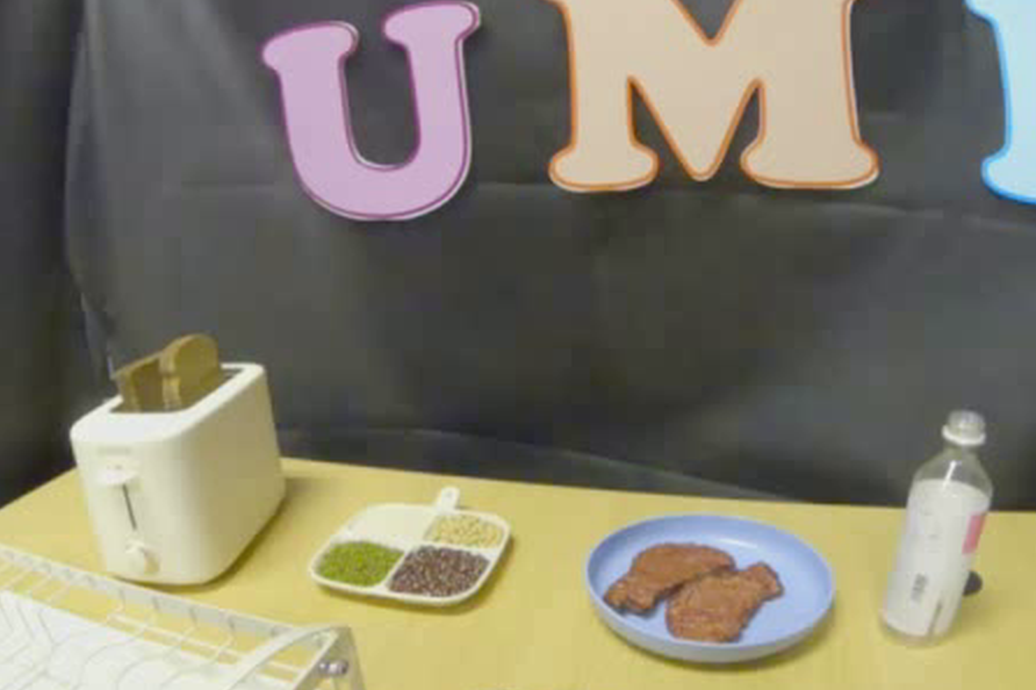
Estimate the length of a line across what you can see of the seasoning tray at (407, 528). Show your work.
True size ≈ 17.6 cm
Opposite edges: (321, 545), (509, 545)
Size in the image = 509 − 321 = 188 px
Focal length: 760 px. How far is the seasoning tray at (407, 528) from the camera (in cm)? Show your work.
Depth = focal length × true size ÷ size in the image = 760 × 17.6 ÷ 188 = 71.1 cm
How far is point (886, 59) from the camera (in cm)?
64.0
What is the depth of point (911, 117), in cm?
65.6
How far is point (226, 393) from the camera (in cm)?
67.9
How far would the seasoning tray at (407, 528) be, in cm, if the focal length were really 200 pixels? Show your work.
Depth = focal length × true size ÷ size in the image = 200 × 17.6 ÷ 188 = 18.7 cm
